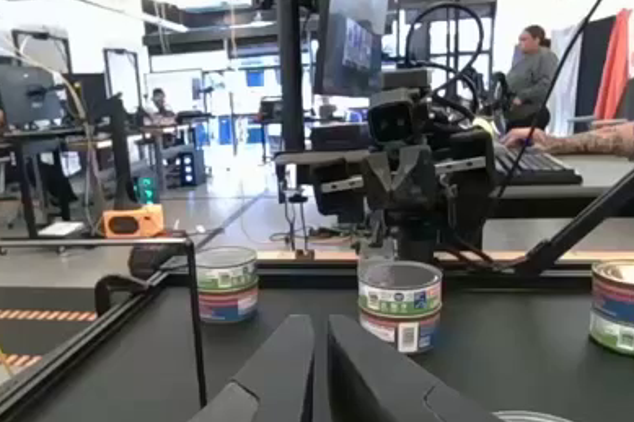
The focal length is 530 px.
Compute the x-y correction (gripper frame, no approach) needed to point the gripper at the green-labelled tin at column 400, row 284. 4.7in right / 5.9in down
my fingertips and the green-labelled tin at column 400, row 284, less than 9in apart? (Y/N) N
